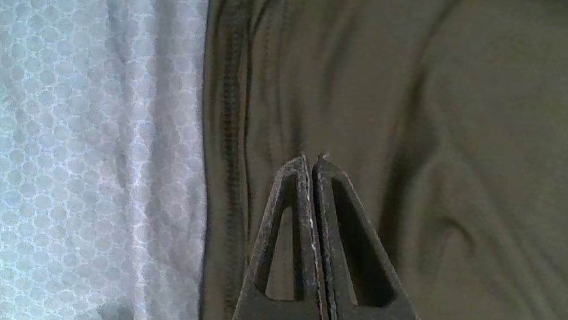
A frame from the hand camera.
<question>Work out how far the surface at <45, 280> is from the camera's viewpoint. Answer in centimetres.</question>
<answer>about 18.4 centimetres</answer>
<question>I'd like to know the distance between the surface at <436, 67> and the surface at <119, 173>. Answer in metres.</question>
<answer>about 0.157 metres</answer>
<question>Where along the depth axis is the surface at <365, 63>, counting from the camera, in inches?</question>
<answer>about 7.8 inches</answer>
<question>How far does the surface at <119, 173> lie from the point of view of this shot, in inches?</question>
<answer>about 7.3 inches</answer>
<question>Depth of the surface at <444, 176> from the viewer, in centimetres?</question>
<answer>about 21.3 centimetres</answer>
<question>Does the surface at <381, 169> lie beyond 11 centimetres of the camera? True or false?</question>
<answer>true</answer>
